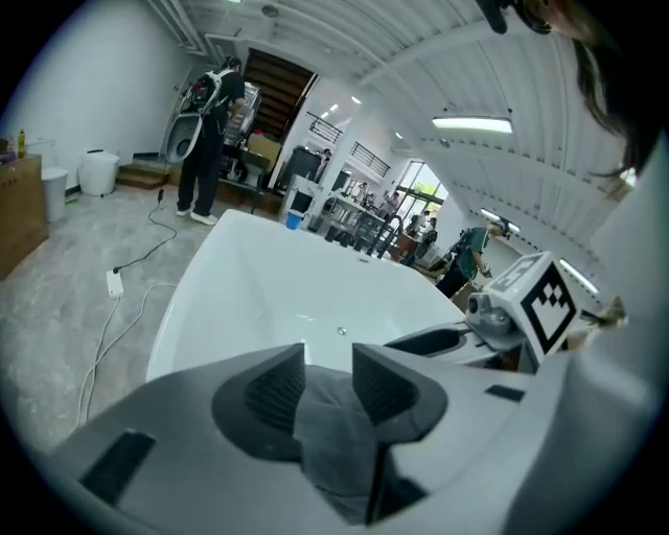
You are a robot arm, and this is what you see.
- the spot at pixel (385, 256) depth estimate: 3040 mm
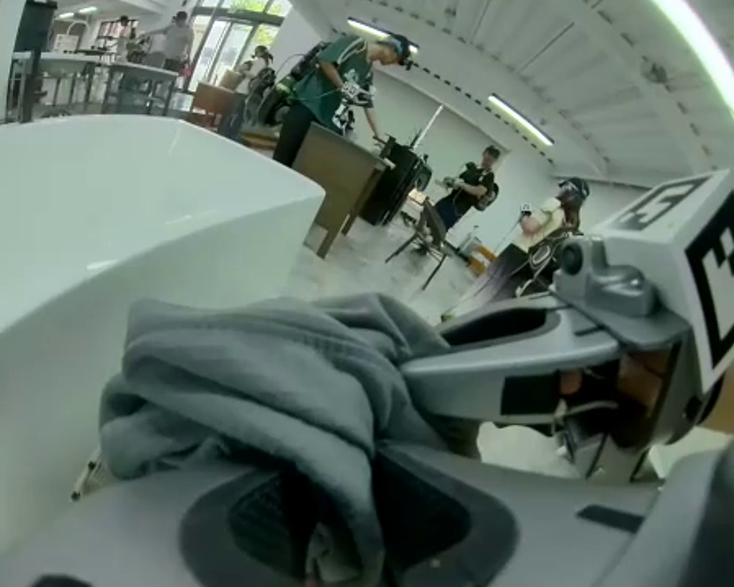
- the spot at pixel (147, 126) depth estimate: 556 mm
